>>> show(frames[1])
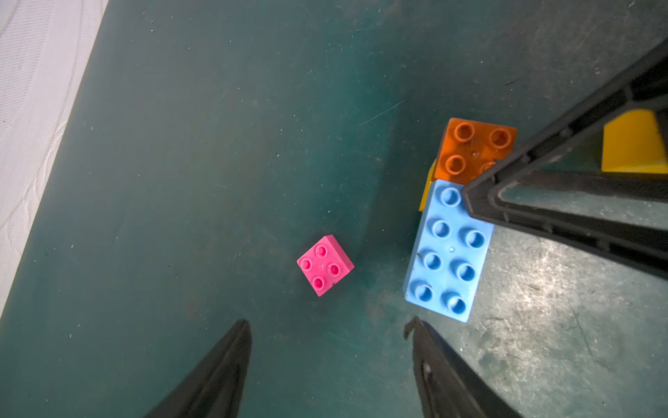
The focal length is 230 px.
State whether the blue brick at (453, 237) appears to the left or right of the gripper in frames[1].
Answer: Right.
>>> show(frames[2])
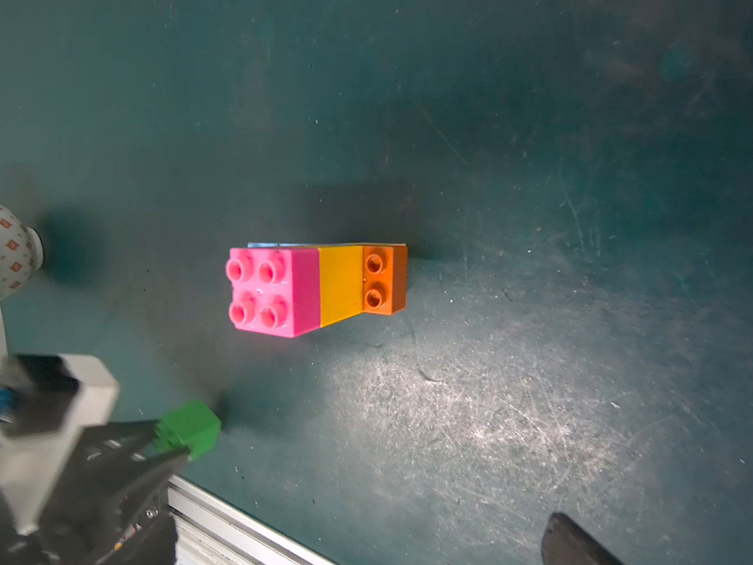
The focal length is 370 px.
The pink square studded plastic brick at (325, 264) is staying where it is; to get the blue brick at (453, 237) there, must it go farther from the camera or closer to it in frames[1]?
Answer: Farther.
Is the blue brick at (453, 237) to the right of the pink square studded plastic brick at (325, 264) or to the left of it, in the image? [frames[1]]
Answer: Right.
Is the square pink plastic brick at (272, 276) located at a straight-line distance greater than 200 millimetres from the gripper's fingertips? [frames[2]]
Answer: No.
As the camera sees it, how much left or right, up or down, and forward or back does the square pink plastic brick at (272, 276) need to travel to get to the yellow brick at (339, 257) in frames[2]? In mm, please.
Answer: Right: 24 millimetres, then up: 12 millimetres, then forward: 30 millimetres.
